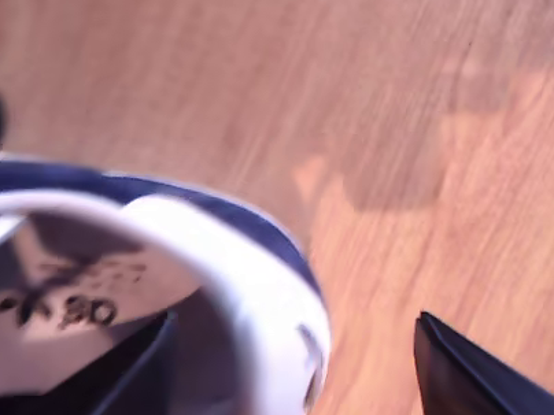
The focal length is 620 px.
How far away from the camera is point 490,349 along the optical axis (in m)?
0.228

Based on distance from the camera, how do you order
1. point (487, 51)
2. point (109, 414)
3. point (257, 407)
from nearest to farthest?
point (109, 414) → point (257, 407) → point (487, 51)

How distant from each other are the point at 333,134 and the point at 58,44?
0.345ft

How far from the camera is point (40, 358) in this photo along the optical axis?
209mm

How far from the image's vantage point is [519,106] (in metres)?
0.227

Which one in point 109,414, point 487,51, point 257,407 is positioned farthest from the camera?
point 487,51

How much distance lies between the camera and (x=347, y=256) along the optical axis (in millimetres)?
228

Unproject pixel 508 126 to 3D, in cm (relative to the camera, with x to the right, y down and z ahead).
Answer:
(8.4, -3.0, 22.7)

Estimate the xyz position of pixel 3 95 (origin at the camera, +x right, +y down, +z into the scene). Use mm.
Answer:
(-99, -41, 227)

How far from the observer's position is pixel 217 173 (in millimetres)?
228

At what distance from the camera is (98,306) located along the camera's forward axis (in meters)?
0.219

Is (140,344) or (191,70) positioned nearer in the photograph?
(140,344)

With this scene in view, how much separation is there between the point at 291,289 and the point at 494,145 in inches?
4.49

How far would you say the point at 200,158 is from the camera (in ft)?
0.746

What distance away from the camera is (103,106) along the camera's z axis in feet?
0.745

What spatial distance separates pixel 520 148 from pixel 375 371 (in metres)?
0.098

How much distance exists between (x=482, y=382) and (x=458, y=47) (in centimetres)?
15.8

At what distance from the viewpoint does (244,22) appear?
0.227 metres

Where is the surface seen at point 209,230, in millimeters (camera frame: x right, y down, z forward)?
(-18, 6, 163)

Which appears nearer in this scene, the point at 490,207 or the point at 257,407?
the point at 257,407

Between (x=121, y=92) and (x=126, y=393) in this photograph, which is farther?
(x=121, y=92)

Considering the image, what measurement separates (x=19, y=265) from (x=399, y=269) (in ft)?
0.435

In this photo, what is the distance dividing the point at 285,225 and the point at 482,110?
0.083 meters
